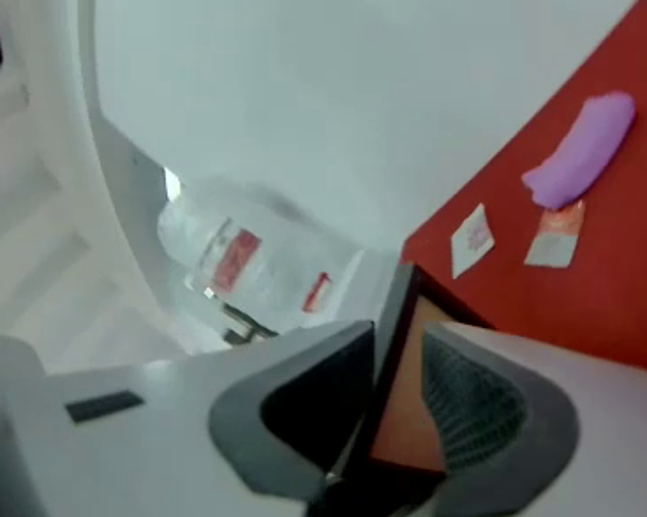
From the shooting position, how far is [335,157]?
0.60m

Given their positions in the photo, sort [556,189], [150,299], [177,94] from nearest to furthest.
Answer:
[556,189] < [177,94] < [150,299]

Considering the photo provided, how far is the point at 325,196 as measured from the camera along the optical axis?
0.71 meters

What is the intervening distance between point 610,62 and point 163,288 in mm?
4150

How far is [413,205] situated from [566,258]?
434 mm

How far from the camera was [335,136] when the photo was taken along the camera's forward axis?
1.815ft

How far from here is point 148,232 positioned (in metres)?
2.72

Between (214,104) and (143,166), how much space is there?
2.88m

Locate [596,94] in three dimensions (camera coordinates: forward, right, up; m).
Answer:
(0.181, 0.343, 0.193)

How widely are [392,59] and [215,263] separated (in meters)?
0.58

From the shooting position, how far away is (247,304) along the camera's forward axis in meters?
0.68

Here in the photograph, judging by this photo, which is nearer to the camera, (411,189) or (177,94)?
(411,189)

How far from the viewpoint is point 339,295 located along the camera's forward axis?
64.8 cm

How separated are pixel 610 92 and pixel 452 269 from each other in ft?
1.12

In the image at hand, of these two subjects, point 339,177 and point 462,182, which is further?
point 339,177

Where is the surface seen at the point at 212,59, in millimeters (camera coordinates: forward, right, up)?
(541, -303, 466)

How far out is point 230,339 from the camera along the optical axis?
10.962 ft

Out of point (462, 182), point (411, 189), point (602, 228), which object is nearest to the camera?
point (602, 228)

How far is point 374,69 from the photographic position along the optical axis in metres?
0.40

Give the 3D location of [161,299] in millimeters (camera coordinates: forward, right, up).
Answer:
(3505, -2141, -596)

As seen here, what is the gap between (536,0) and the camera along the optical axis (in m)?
0.19

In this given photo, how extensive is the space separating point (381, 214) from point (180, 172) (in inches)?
31.54

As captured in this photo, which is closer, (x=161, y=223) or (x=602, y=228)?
(x=602, y=228)
